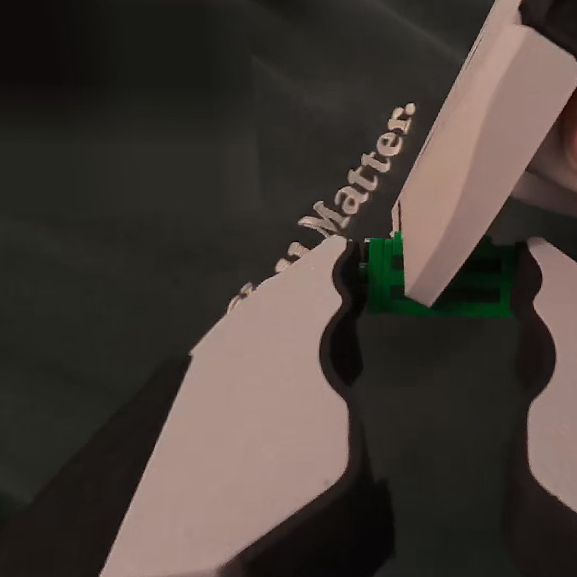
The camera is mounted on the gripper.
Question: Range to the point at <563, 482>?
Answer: approx. 6.6 centimeters

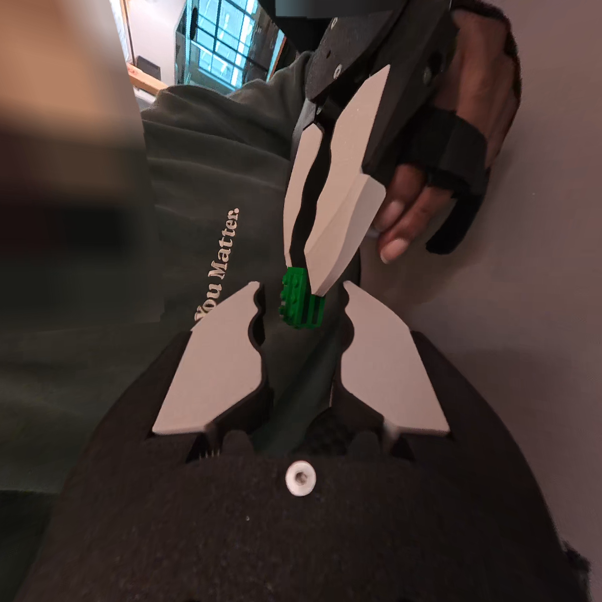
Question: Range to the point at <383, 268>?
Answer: approx. 27.1 centimeters

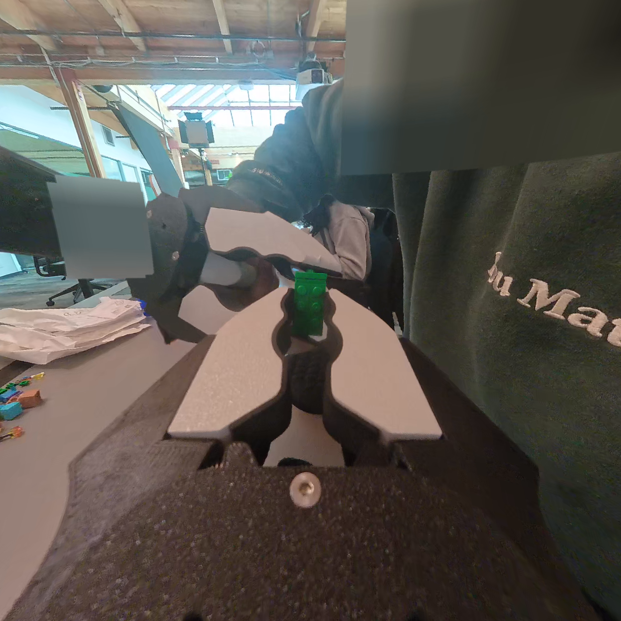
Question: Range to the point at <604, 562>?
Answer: approx. 12.6 centimeters

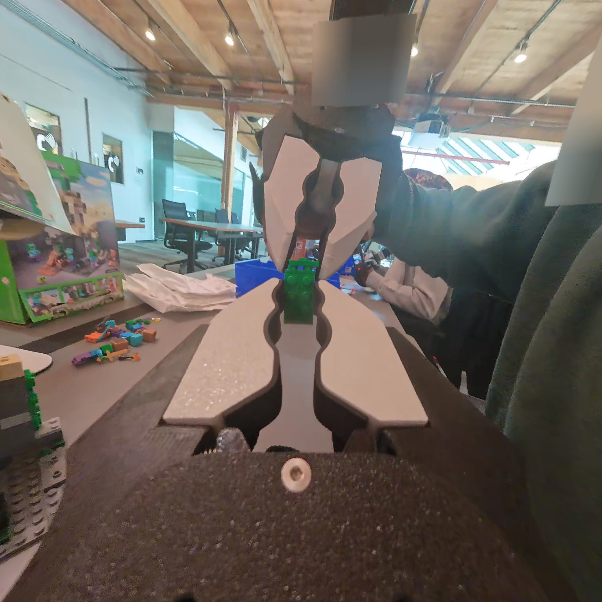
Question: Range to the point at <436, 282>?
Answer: approx. 84.9 centimeters

